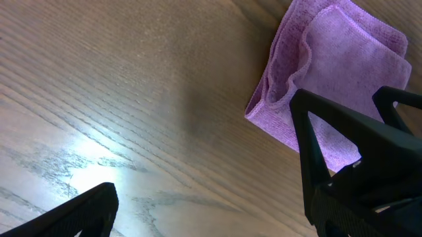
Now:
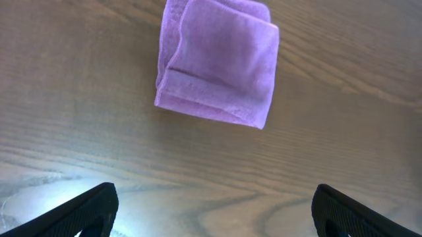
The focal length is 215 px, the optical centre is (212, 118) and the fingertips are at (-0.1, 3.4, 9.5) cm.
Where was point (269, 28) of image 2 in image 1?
[401, 66]
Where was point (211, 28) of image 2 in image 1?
[334, 50]
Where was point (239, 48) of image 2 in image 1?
[356, 80]
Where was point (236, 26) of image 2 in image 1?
[362, 54]
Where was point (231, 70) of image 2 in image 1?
[342, 102]
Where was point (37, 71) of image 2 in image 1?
[136, 48]
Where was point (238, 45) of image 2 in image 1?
[356, 76]
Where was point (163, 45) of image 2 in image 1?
[277, 56]
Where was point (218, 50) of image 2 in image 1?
[333, 76]
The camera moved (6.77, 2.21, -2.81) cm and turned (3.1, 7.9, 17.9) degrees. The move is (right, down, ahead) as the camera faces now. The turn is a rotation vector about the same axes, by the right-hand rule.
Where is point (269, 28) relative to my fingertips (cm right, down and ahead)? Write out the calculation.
Match in image 1: (401, 66)
Lens distortion: small
With the camera's turn undone = (401, 66) rotated by (-3.1, -7.9, -17.9) degrees = (332, 37)
Parallax in x = 332 − 269 = 63 px
Pixels from centre = 332 − 212 = 120 px
Depth = (focal length × move right − pixels from centre × move ahead) ÷ parallax = (215 × 6.77 − 120 × (-2.81)) ÷ 63 = (1455.55 − (-337.2)) ÷ 63 = 1792.75 ÷ 63 = 28.5 cm
Right of the camera = (x − centre x) × depth ÷ focal length = (269 − 212) × 28.5 ÷ 215 = 7.6 cm
Down from the camera = (y − centre y) × depth ÷ focal length = (28 − 118) × 28.5 ÷ 215 = -11.9 cm
Offset = (right, down, depth) − fingertips = (7.6, -11.9, 28.5) − (-0.1, 3.4, 9.5) = (7.7, -15.3, 19.0) cm
Between the fingers? no
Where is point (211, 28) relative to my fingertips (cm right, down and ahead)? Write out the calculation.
Match in image 1: (334, 50)
Lens distortion: small
With the camera's turn undone = (334, 50) rotated by (-3.1, -7.9, -17.9) degrees = (274, 39)
Parallax in x = 274 − 211 = 63 px
Pixels from centre = 274 − 212 = 62 px
Depth = (focal length × move right − pixels from centre × move ahead) ÷ parallax = (215 × 6.77 − 62 × (-2.81)) ÷ 63 = (1455.55 − (-174.22)) ÷ 63 = 1629.77 ÷ 63 = 25.9 cm
Right of the camera ≈ -0.1 cm
Down from the camera ≈ -11.0 cm
Offset = (right, down, depth) − fingertips = (-0.1, -11.0, 25.9) − (-0.1, 3.4, 9.5) = (0.0, -14.4, 16.4) cm
Between the fingers? no
